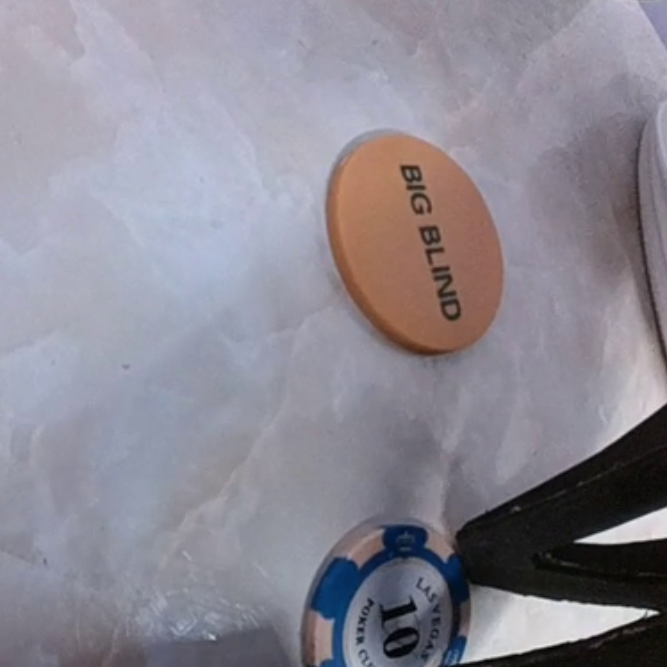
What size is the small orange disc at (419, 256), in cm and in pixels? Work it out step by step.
Actual span ≈ 4.8 cm
Edges: (379, 135), (450, 350)
Span in the image = sqrt((450 - 379)^2 + (350 - 135)^2) = 226 px
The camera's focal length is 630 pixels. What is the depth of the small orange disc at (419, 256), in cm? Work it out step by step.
Depth = focal length * actual span / span in the image = 630 * 4.8 / 226 = 13.4 cm
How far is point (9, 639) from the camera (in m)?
0.079
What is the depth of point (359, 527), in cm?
11.4
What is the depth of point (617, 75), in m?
0.212
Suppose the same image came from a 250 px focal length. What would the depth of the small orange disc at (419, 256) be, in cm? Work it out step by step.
Depth = focal length * actual span / span in the image = 250 * 4.8 / 226 = 5.3 cm
